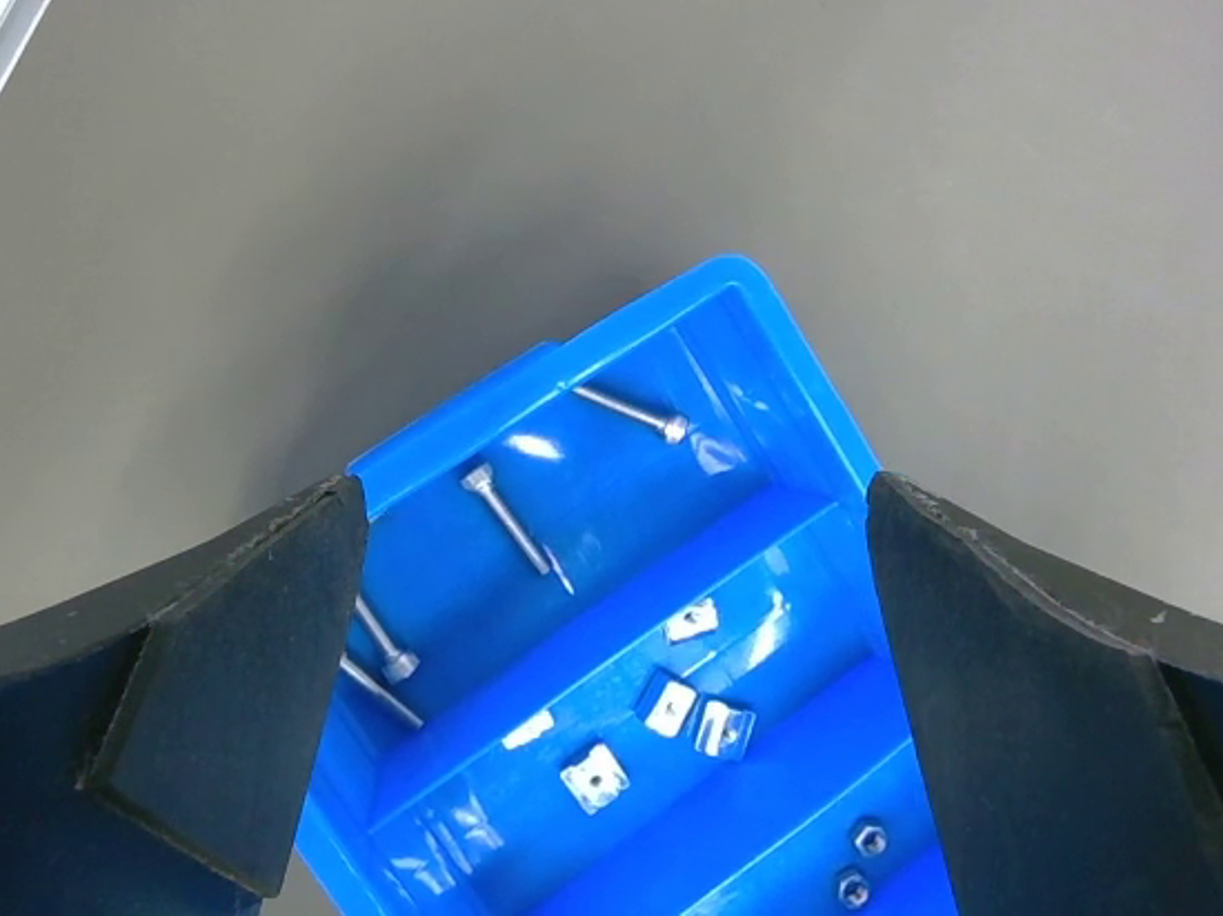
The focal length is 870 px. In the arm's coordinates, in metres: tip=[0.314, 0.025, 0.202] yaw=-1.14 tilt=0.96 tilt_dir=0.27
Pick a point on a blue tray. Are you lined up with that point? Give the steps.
Blue tray: at (445, 817)
Going straight down, the gripper lands at: (512, 467)
Gap right in the image ≈ -0.024 m
Gap up in the image ≈ -0.128 m
Image right, in the arm's axes = (cos(yaw), sin(yaw)) = (cos(-1.14), sin(-1.14)) = (0.418, -0.909)
Image up, in the arm's axes = (-sin(yaw), cos(yaw)) = (0.909, 0.418)
Move = gap right × image right + gap up × image up = -0.024 × (0.418, -0.909) + (-0.128) × (0.909, 0.418) = (-0.126, -0.032) m
Goal = tip + move = (0.314, 0.025) + (-0.126, -0.032) = (0.188, -0.007) m
Distance to move = √((-0.126)² + (-0.032)²) = 0.130 m
Lined up (within 0.02 m)? 0.130 ≥ 0.02, so no
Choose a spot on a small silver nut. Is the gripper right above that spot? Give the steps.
Small silver nut: at (870, 837)
Going straight down, the gripper lands at: (512, 467)
Gap right in the image ≈ 0.145 m
Gap up in the image ≈ -0.150 m
Image right, in the arm's axes = (cos(yaw), sin(yaw)) = (cos(-1.14), sin(-1.14)) = (0.418, -0.909)
Image up, in the arm's axes = (-sin(yaw), cos(yaw)) = (0.909, 0.418)
Move = gap right × image right + gap up × image up = 0.145 × (0.418, -0.909) + (-0.150) × (0.909, 0.418) = (-0.076, -0.195) m
Goal = tip + move = (0.314, 0.025) + (-0.076, -0.195) = (0.238, -0.170) m
Distance to move = √((-0.076)² + (-0.195)²) = 0.209 m
Lined up (within 0.02 m)? 0.209 ≥ 0.02, so no
